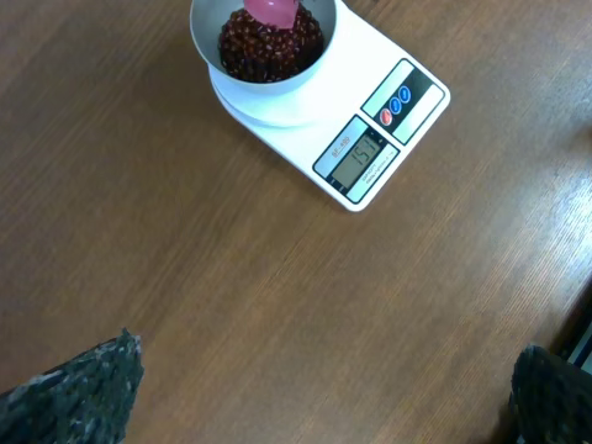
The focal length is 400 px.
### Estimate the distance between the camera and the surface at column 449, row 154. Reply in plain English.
The surface at column 449, row 154 appears at a camera distance of 15.1 in.

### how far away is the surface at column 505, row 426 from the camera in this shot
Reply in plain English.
Measured from the camera, the surface at column 505, row 426 is 13.7 in away.

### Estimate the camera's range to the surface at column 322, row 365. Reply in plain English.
In camera coordinates, the surface at column 322, row 365 has a depth of 14.6 in.

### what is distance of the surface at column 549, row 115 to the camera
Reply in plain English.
Seen from the camera, the surface at column 549, row 115 lies at a depth of 14.9 in.

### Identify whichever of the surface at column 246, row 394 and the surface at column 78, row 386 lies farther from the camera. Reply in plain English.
In this photo, of the surface at column 246, row 394 and the surface at column 78, row 386, the more distant one is the surface at column 246, row 394.

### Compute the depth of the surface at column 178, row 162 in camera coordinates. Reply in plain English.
The camera sees the surface at column 178, row 162 at a depth of 16.1 in.

